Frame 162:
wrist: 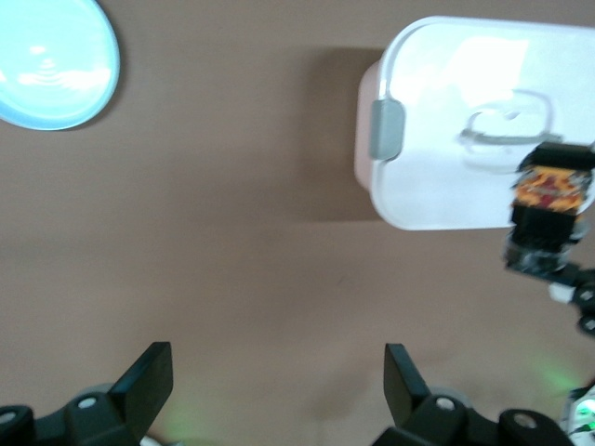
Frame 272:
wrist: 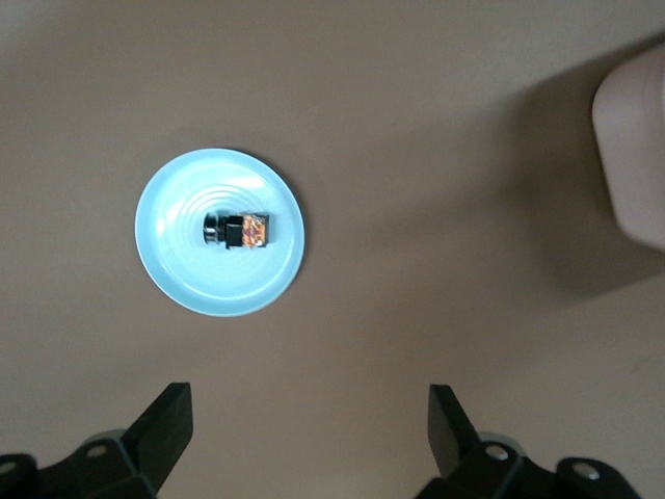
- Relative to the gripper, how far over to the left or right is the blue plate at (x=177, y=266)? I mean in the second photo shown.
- For the fingers to line up with the blue plate at (x=177, y=266), the hand should shift 17.1 cm to the left.
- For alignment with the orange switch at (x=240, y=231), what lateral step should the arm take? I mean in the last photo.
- Measured left/right from the fingertips, the orange switch at (x=240, y=231) sits 9.2 cm to the left.
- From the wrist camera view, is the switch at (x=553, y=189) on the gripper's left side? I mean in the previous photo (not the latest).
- No.
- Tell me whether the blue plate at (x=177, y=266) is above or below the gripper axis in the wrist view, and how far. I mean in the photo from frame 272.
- To line the gripper up with the blue plate at (x=177, y=266) in its own frame, it must move 2.2 cm up.
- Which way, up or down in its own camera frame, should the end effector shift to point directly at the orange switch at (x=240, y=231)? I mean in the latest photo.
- As shown by the wrist cam, the gripper reaches the orange switch at (x=240, y=231) in aim by moving up.
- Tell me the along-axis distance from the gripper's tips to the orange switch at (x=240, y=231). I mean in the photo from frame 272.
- Along the gripper's pointing direction, the orange switch at (x=240, y=231) lies ahead of the fingertips by 27.2 cm.
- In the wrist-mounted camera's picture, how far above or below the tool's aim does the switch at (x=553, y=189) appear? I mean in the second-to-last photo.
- For the arm to point straight at the switch at (x=553, y=189), its up/down shift in the gripper's own frame is 8.2 cm up.
